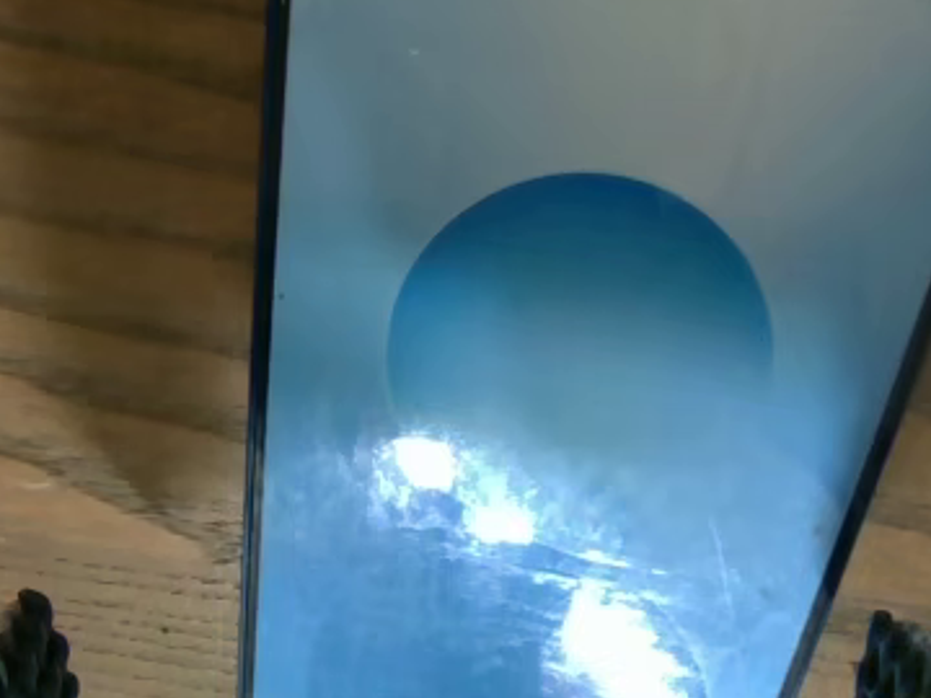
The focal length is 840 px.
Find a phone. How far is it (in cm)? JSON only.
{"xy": [642, 115], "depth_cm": 8.7}
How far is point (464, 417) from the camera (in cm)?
10.1
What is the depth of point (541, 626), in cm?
11.2
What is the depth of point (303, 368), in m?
0.100
